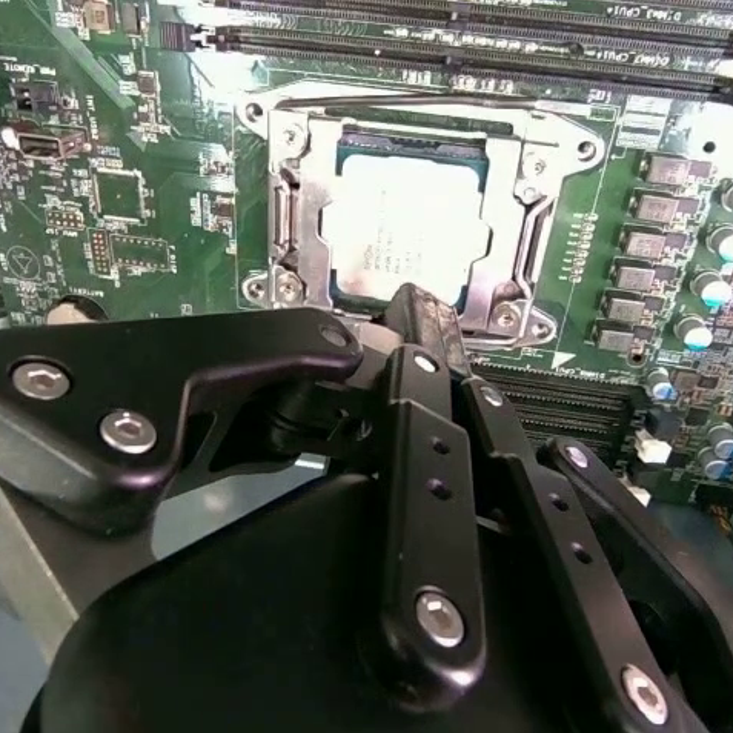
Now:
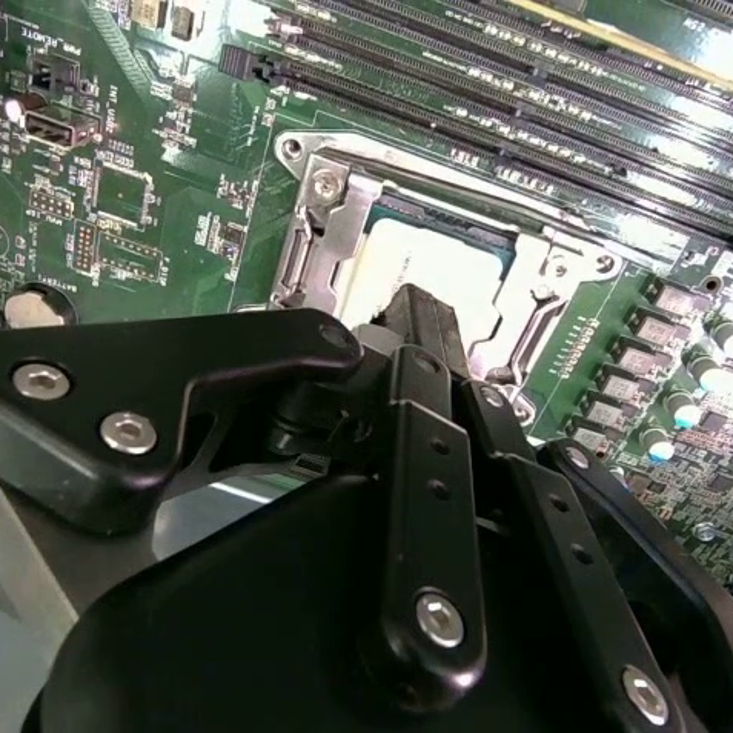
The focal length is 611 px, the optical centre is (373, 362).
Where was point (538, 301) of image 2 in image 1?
[526, 206]
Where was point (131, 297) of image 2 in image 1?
[150, 291]
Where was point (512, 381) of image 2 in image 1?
[521, 296]
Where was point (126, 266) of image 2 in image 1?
[140, 262]
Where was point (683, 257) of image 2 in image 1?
[669, 124]
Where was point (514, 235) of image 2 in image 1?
[483, 143]
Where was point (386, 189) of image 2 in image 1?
[347, 128]
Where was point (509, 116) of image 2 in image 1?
[447, 21]
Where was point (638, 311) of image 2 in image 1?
[635, 193]
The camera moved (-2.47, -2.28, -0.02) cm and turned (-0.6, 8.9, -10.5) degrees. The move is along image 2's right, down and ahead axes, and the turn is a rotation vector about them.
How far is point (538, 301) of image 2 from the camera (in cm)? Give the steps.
Same point in image 1: (526, 206)
Lens distortion: small
Without the rotation = (526, 206) rotated by (0.6, -8.9, 10.5) degrees = (454, 225)
Parallax in x = 454 - 538 = -84 px
Pixels from centre = 454 - 373 = 81 px
Depth = (focal length · move right - pixels from centre · move ahead) / parallax = (611 · (-2.47) - 81 · (-0.02)) / (-84) = (-1509.17 - (-1.62)) / (-84) = -1507.55 / (-84) = 17.9 cm
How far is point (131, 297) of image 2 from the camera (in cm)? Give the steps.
Same point in image 1: (150, 291)
Lens distortion: small
Without the rotation = (150, 291) rotated by (0.6, -8.9, 10.5) degrees = (54, 228)
Parallax in x = 54 - 131 = -77 px
Pixels from centre = 54 - 373 = -319 px
Depth = (focal length · move right - pixels from centre · move ahead) / parallax = (611 · (-2.47) - (-319) · (-0.02)) / (-77) = (-1509.17 - 6.38) / (-77) = -1515.55 / (-77) = 19.7 cm
